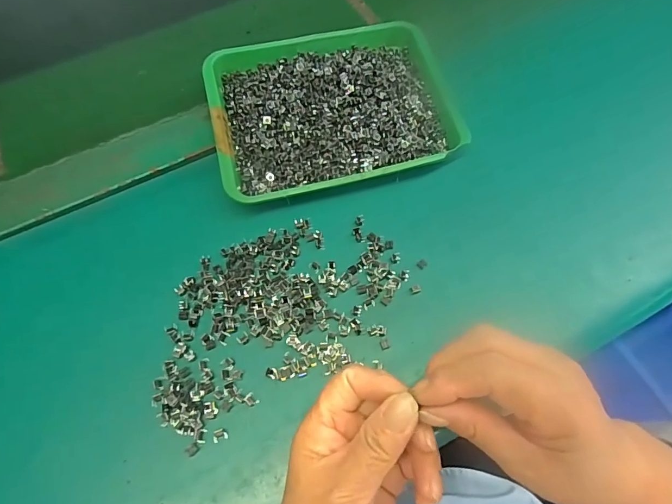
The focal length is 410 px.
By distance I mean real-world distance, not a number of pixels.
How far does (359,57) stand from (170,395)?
33.8 centimetres

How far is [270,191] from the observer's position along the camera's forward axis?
349 millimetres

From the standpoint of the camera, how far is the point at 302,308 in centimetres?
31.2

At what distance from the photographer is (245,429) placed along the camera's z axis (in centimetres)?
27.9

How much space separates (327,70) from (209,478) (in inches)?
13.58

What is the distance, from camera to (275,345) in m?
0.30

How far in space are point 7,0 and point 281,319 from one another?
0.50 m

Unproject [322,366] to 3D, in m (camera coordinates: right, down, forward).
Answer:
(-0.009, 0.081, 0.295)

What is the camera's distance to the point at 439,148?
1.210ft

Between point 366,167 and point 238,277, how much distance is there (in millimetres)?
142

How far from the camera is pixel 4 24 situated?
0.45 metres

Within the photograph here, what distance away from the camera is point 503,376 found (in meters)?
0.19

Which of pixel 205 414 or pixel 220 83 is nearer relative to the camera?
pixel 205 414

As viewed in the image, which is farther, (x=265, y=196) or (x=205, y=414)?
(x=265, y=196)

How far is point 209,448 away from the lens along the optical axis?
0.899 feet

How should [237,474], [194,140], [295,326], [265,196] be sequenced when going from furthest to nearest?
[194,140], [265,196], [295,326], [237,474]

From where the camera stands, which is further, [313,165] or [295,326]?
[313,165]

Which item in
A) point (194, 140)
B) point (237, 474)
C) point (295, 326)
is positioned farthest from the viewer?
point (194, 140)

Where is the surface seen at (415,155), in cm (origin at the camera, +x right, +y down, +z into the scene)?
(7.0, -8.5, 36.4)

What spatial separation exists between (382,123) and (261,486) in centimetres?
29.5

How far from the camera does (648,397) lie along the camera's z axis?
834 mm

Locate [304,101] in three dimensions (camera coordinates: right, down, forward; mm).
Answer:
(-29, -137, 373)

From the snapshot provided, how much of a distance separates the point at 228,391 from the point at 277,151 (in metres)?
0.20
